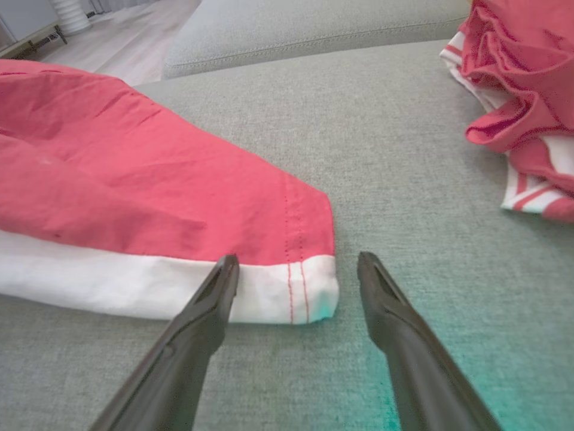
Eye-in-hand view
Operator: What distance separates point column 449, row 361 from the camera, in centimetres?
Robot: Its depth is about 6.1 cm.
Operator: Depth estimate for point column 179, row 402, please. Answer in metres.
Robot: It's roughly 0.060 m from the lens.
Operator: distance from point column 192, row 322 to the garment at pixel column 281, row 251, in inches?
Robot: ~1.9 in
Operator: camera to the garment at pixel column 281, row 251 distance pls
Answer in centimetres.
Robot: About 11.5 cm from the camera.
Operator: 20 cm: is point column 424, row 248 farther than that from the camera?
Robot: no
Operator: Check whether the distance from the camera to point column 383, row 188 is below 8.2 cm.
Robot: no
